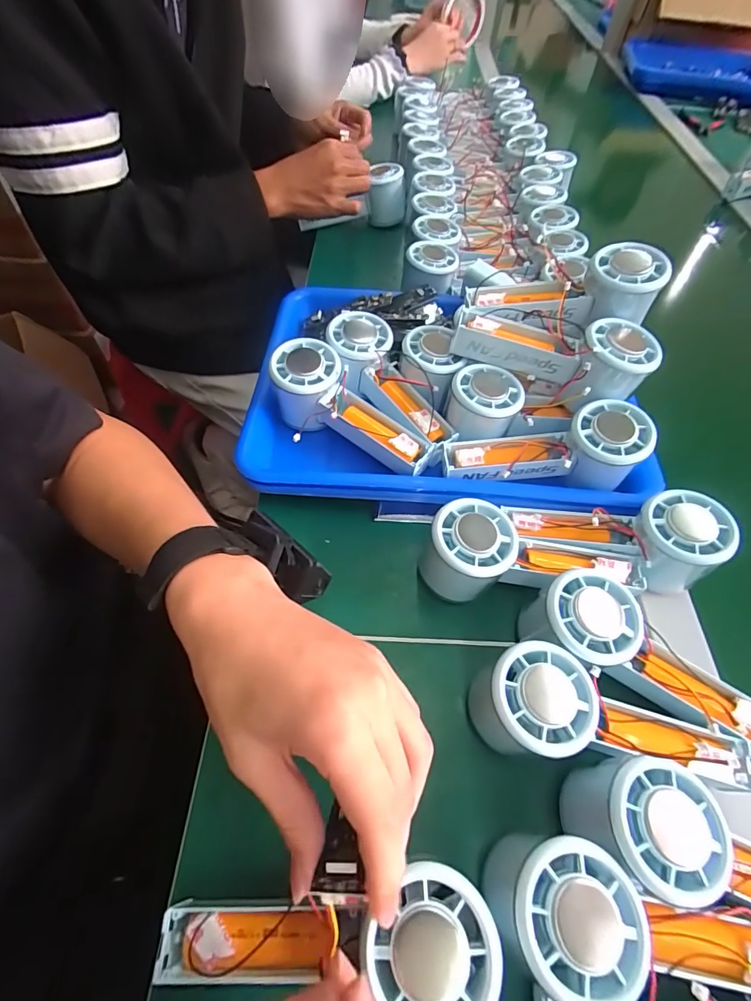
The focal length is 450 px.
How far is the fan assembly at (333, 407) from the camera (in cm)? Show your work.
Endpoints: (281, 345), (412, 475)
True span ≈ 15.7 cm
Span in pixels = √((412 - 281)² + (475 - 345)²) = 185 px
Distance from the camera = focal length · true span / span in pixels = 450 · 15.7 / 185 = 38.2 cm
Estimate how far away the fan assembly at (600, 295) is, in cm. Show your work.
Endpoints: (468, 294), (669, 281)
True span ≈ 16.5 cm
Span in pixels = √((669 - 468)² + (294 - 281)²) = 201 px
Distance from the camera = focal length · true span / span in pixels = 450 · 16.5 / 201 = 36.9 cm
